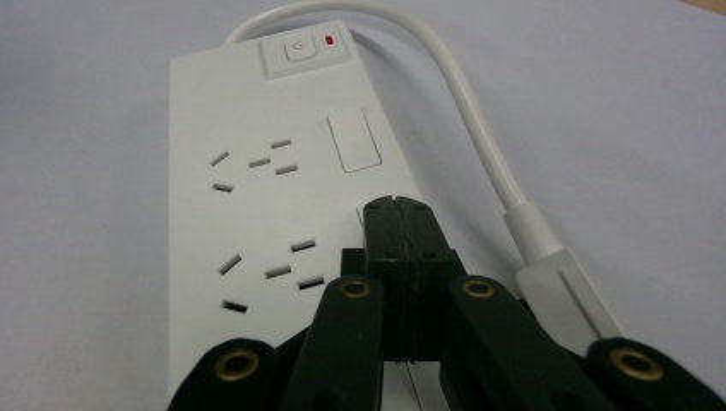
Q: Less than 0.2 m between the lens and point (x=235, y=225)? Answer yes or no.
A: yes
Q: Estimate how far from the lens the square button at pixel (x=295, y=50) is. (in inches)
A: approximately 6 in
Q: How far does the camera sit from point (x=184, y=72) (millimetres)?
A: approximately 166 mm
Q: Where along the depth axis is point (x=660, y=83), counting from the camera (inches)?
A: approximately 7 in
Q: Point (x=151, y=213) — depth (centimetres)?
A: approximately 16 cm
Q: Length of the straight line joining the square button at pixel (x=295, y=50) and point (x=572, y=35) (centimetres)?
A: approximately 15 cm
